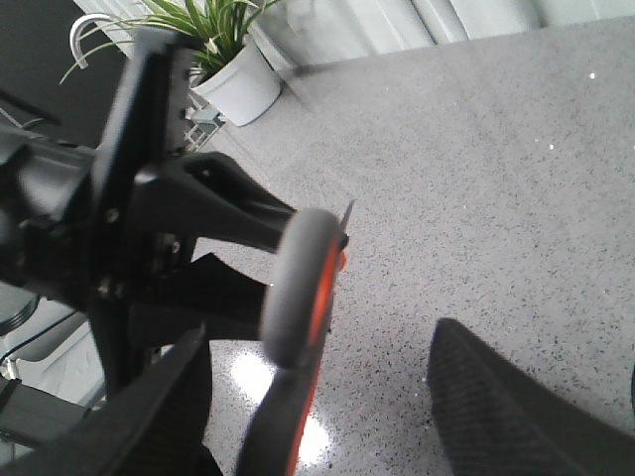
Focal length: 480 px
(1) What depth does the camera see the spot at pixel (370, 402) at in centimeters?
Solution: It's about 39.7 centimetres away.
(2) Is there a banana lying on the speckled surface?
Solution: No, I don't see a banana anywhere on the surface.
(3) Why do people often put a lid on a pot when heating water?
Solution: A lid traps heat and steam, so the water comes to a boil faster.
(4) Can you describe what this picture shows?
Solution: It's a tilted close-up of a black gripper around a blurry grey and orange-red object over a speckled grey surface, with a leafy plant in a white pot in the background.
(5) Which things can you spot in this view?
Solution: I can see a green plant in a white pot, a speckled grey surface, black gripper parts, and a blurry grey and orange-red object up close.
